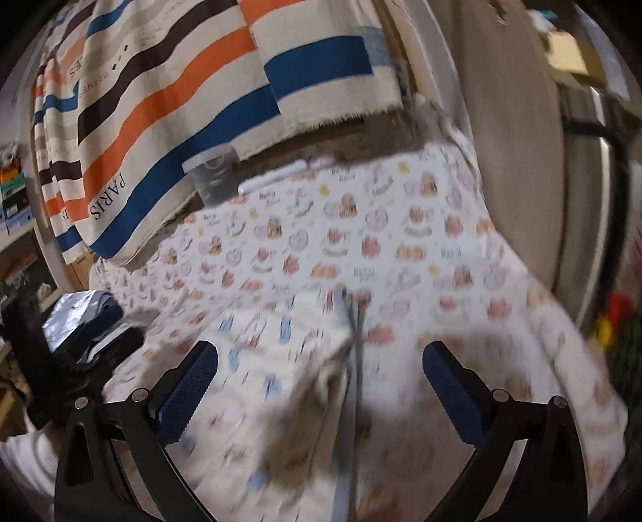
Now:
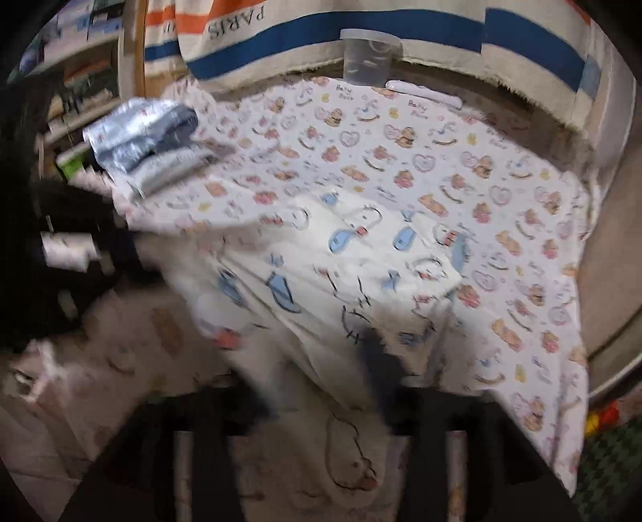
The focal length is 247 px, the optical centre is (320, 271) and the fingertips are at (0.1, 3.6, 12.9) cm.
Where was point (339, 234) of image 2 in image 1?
[230, 358]
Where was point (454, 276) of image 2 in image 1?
[336, 336]
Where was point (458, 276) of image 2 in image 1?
[341, 333]
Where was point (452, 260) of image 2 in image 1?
[336, 320]
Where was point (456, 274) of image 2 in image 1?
[339, 332]
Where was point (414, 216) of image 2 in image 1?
[295, 300]
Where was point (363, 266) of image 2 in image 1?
[244, 385]
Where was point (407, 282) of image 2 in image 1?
[285, 377]
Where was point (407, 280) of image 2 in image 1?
[285, 374]
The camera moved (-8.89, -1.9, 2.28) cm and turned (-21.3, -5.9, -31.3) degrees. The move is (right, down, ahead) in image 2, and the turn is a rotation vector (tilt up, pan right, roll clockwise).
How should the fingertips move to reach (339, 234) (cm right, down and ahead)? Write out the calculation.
Match in image 1: (230, 358)
Lens distortion: too large to triangulate
Depth by eye ≈ 22.2 cm
Right of the camera = (x − centre x) × depth / focal length = (339 − 320) × 22.2 / 247 = 1.7 cm
Down from the camera = (y − centre y) × depth / focal length = (234 − 271) × 22.2 / 247 = -3.3 cm
Offset = (right, down, depth) − fingertips = (1.7, -3.3, 22.2) − (0.1, 3.6, 12.9) = (1.6, -6.9, 9.3) cm
Would closing now pinch that exact spot? no
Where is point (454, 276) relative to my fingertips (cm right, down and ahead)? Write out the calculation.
Match in image 1: (336, 336)
Lens distortion: too large to triangulate
Depth by eye ≈ 19.2 cm
Right of the camera ≈ 11.6 cm
Down from the camera ≈ 0.4 cm
Offset = (right, down, depth) − fingertips = (11.6, 0.4, 19.2) − (0.1, 3.6, 12.9) = (11.5, -3.2, 6.3) cm
Would closing now pinch that exact spot? no
